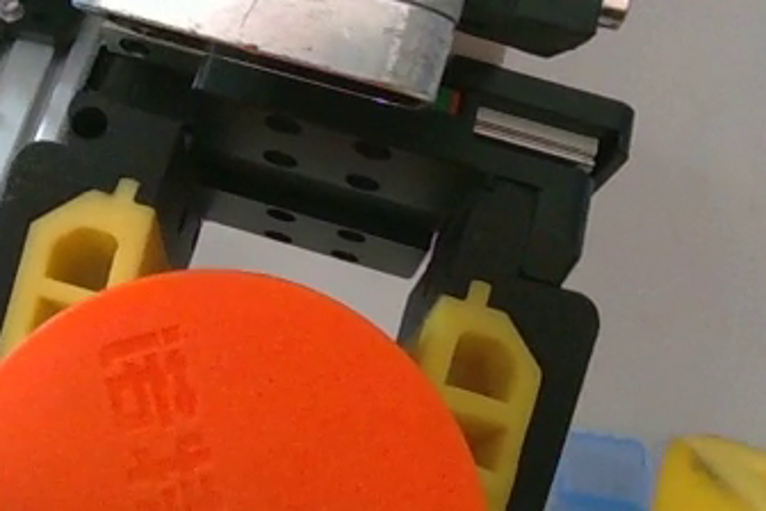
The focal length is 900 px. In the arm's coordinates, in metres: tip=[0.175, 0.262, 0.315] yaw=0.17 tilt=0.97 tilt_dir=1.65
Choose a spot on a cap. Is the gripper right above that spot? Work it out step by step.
Cap: pixel (204, 509)
Going straight down, the gripper lands at: (318, 475)
Offset right in the picture: about -0.012 m
Offset up in the picture: about -0.006 m
Picture right, in the arm's axes = (cos(yaw), sin(yaw)) = (cos(0.17), sin(0.17)) = (0.986, 0.169)
Picture up, in the arm's axes = (-sin(yaw), cos(yaw)) = (-0.169, 0.986)
Move = offset right * picture right + offset up * picture up = -0.012 * (0.986, 0.169) + (-0.006) * (-0.169, 0.986) = (-0.011, -0.008) m
Target = tip + move = (0.175, 0.262) + (-0.011, -0.008) = (0.164, 0.254) m
Distance to move = sqrt((-0.011)^2 + (-0.008)^2) = 0.014 m
Lined up (within 0.02 m)? 0.014 < 0.02, so yes
